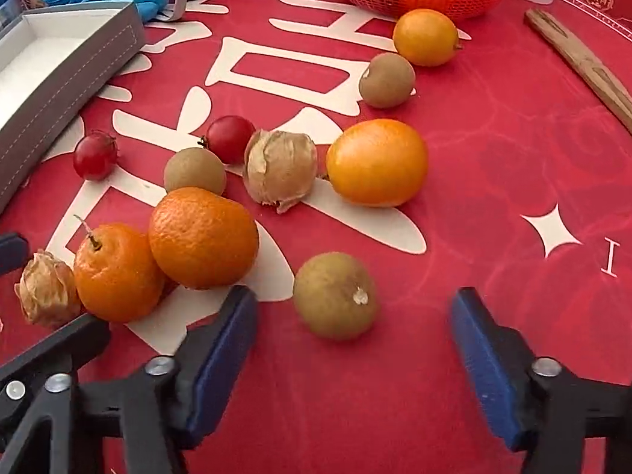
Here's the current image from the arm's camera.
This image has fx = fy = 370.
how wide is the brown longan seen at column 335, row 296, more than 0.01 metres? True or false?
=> true
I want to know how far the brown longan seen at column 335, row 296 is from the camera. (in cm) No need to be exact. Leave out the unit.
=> 10
